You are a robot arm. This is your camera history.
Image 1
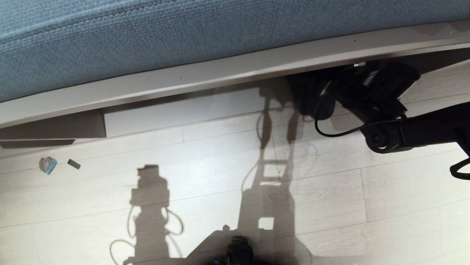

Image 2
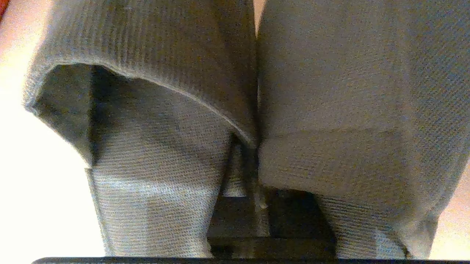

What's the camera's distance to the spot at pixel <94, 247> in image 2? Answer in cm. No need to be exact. 27cm
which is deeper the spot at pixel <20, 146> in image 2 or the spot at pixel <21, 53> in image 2 the spot at pixel <21, 53> in image 2
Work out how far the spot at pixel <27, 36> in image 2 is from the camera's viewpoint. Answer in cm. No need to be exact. 30cm
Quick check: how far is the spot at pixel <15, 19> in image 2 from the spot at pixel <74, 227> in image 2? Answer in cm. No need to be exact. 29cm
